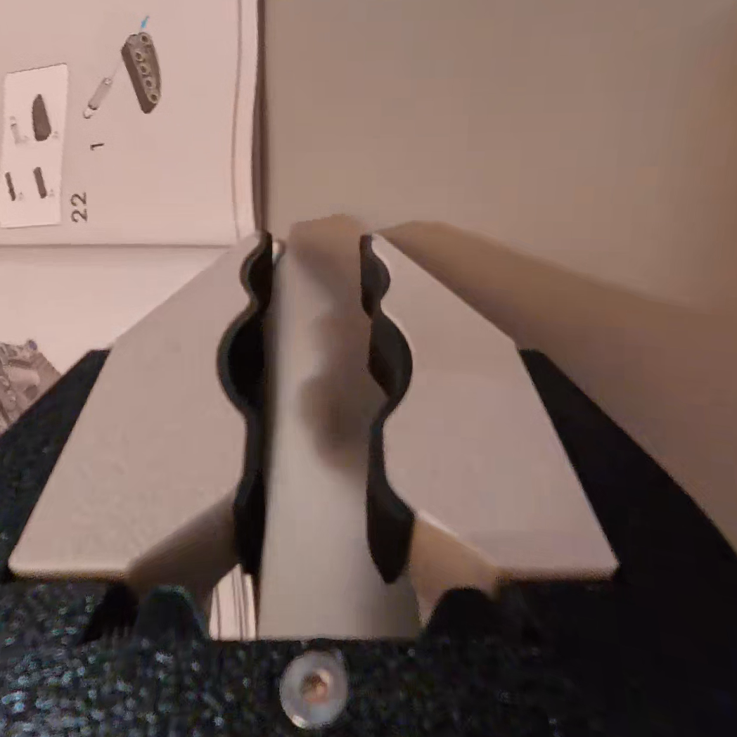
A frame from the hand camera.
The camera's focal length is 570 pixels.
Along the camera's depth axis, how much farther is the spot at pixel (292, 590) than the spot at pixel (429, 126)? about 1.1 inches
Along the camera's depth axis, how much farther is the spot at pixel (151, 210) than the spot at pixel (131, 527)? about 3.8 inches
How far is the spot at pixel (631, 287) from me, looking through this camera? about 5.4 inches
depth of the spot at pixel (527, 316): about 5.7 inches
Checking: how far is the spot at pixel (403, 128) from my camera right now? about 5.7 inches
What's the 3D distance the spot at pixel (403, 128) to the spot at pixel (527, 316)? about 2.3 inches
